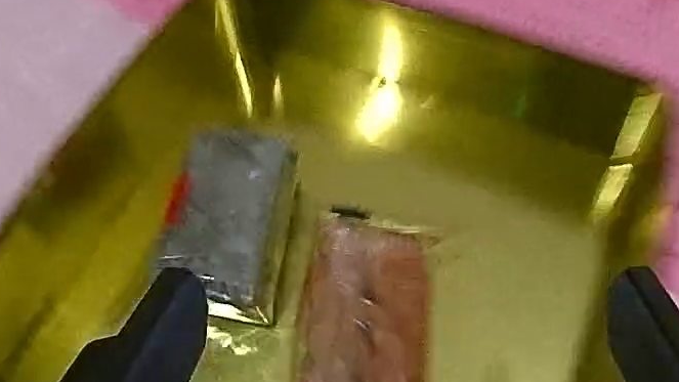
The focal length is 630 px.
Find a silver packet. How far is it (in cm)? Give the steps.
Pixel: (231, 222)
Opposite edges: (175, 212), (288, 233)
Size in the image = √((288 − 175)² + (233 − 212)²) = 115 px
Physical size ≈ 3.6 cm
Distance from the camera = focal length × physical size / size in the image = 630 × 3.6 / 115 = 19.7 cm
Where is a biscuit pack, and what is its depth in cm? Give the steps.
Pixel: (365, 330)
Opposite edges: (301, 334), (428, 358)
Size in the image = √((428 − 301)² + (358 − 334)²) = 129 px
Physical size ≈ 3.6 cm
Distance from the camera = focal length × physical size / size in the image = 630 × 3.6 / 129 = 17.6 cm
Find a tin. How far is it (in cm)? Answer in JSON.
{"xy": [441, 48], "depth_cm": 21.9}
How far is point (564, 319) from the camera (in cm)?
19.3
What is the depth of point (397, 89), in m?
0.246
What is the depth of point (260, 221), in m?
0.184
